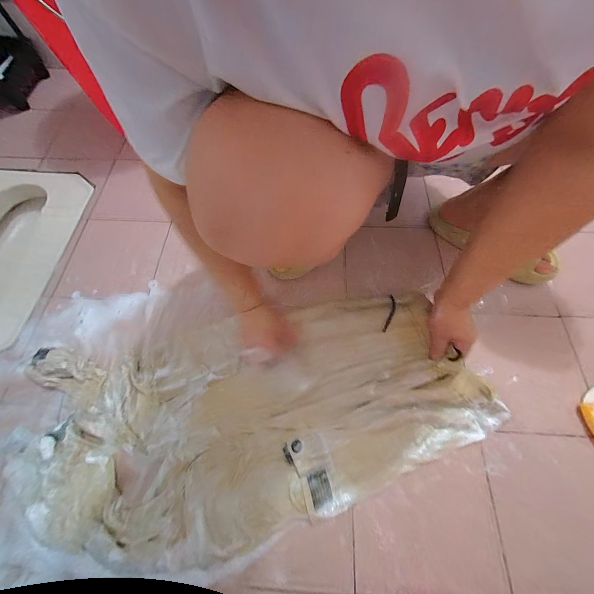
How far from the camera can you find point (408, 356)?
1.363ft

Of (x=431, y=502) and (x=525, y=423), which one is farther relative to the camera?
(x=525, y=423)

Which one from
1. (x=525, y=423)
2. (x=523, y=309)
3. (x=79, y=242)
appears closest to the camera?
(x=525, y=423)

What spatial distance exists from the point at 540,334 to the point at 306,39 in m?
0.59

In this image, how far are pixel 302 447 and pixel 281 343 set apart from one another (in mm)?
165

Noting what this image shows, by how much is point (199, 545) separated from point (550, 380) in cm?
60.0

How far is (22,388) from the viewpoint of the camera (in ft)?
1.44

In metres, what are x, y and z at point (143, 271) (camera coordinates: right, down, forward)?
(-0.331, -0.056, 0.539)

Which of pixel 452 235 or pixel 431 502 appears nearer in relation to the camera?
pixel 431 502

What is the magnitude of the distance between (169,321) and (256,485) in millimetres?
320

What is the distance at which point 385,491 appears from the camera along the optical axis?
0.37 metres

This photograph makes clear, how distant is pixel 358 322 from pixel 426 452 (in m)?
0.22

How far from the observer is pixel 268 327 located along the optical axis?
17.91 inches

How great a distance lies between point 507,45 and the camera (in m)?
0.13

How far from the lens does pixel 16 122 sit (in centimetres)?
76.7

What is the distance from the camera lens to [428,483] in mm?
376

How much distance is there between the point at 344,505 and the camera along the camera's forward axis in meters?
0.36

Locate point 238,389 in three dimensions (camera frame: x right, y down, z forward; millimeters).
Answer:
(-101, 159, 429)

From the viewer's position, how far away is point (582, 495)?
369mm

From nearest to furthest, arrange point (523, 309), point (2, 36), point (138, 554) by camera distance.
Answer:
point (138, 554) → point (523, 309) → point (2, 36)

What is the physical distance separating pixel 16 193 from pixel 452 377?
43.87 inches

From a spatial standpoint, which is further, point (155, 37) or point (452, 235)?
point (452, 235)

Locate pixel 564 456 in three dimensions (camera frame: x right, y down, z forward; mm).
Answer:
(412, 245, 386)
